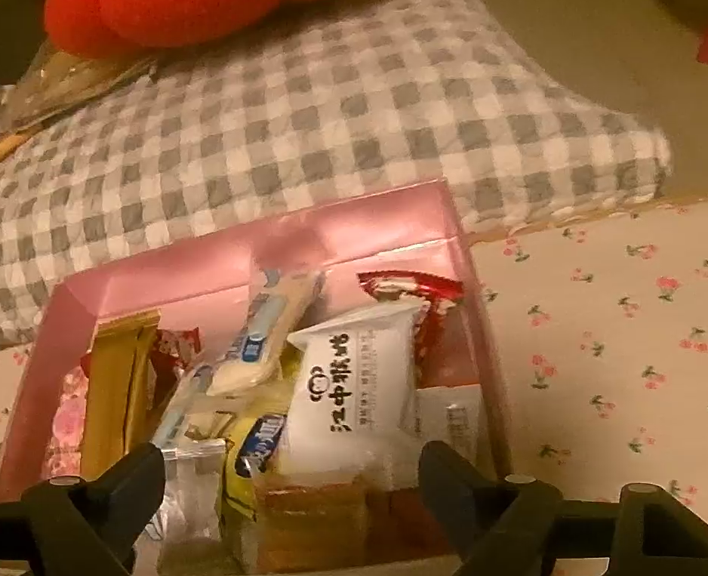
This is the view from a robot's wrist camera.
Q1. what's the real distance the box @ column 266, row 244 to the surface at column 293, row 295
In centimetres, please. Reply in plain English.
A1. The box @ column 266, row 244 and the surface at column 293, row 295 are 5 cm apart.

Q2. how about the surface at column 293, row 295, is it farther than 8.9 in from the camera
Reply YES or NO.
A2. YES.

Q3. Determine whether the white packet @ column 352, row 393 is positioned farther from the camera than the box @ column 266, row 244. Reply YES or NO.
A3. NO.

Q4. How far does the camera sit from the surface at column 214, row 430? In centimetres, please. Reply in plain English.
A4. From the viewpoint of this photo, the surface at column 214, row 430 is 26 cm away.

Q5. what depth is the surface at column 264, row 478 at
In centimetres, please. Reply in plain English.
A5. The distance from the camera to the surface at column 264, row 478 is 22 cm.

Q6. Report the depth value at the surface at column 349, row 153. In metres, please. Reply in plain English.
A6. The depth of the surface at column 349, row 153 is 0.32 m.

